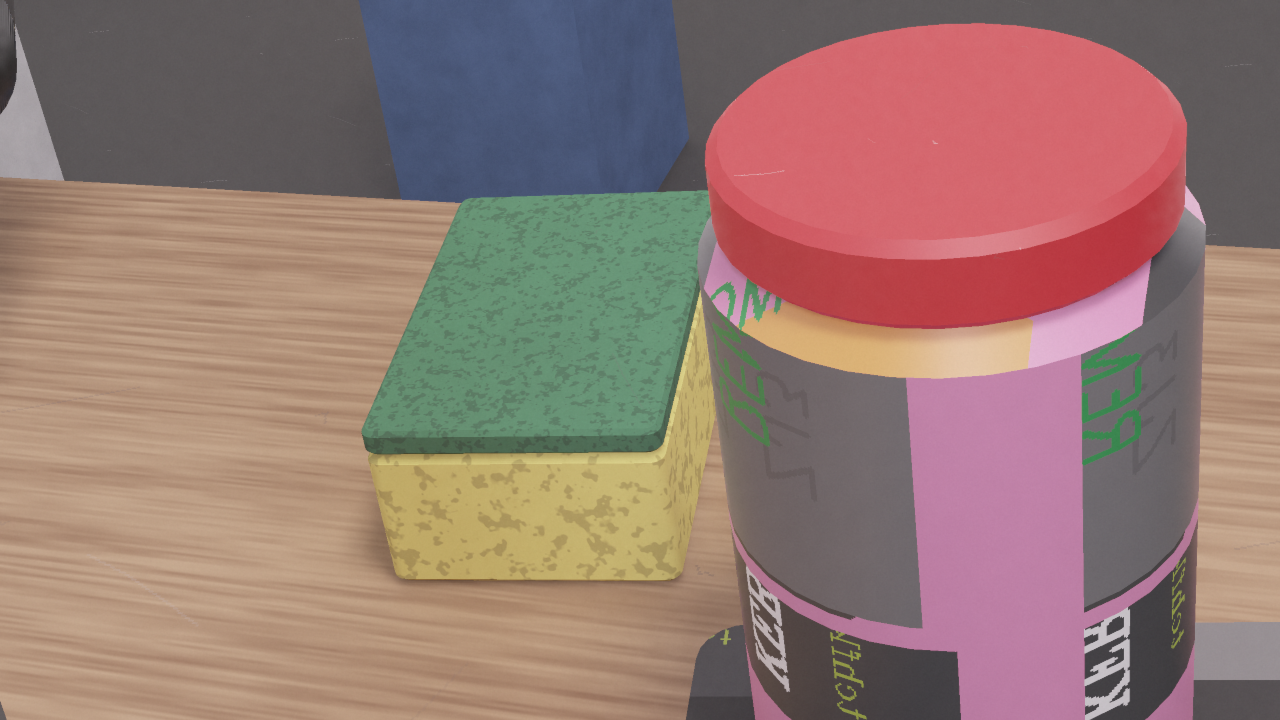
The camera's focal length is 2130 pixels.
Q: distance from camera to the sponge at x=550, y=394 (cm)? Answer in a sentence.
A: The sponge at x=550, y=394 is at a depth of 44.2 cm.
Q: distance from camera to the jar at x=959, y=379 (cm)? Answer in a sentence.
A: The jar at x=959, y=379 is at a depth of 30.4 cm.
Q: distance from camera to pixel x=912, y=281 (cm)? Answer in a sentence.
A: Pixel x=912, y=281 is at a depth of 30.0 cm.
Q: distance from camera to pixel x=176, y=351 (cm)? Answer in a sentence.
A: Pixel x=176, y=351 is at a depth of 55.3 cm.
Q: distance from camera to pixel x=475, y=458 (cm)? Answer in a sentence.
A: Pixel x=475, y=458 is at a depth of 43.8 cm.
Q: distance from camera to pixel x=517, y=374 (cm)? Answer in a sentence.
A: Pixel x=517, y=374 is at a depth of 44.9 cm.
Q: How far does the sponge at x=550, y=394 sit from the jar at x=959, y=379 (cm)? Answer in a sentence.
A: In the real scene, the jar at x=959, y=379 and the sponge at x=550, y=394 are separated by 15.2 cm, point to point.
Q: Let me know the depth of pixel x=801, y=16. [cm] Answer in a sentence.
A: Pixel x=801, y=16 has a depth from the camera of 255.5 cm.
